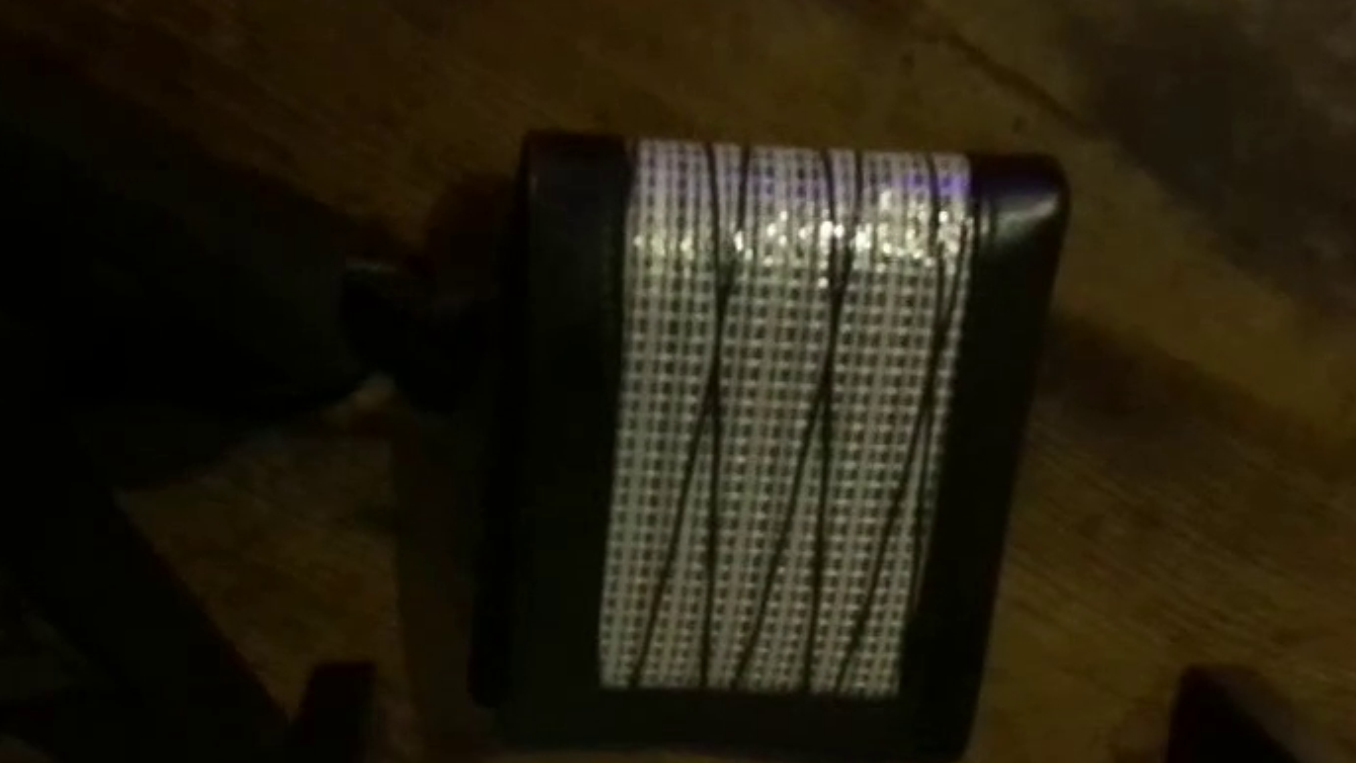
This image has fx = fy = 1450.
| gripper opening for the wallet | 9.2 cm |
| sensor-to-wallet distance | 24.8 cm |
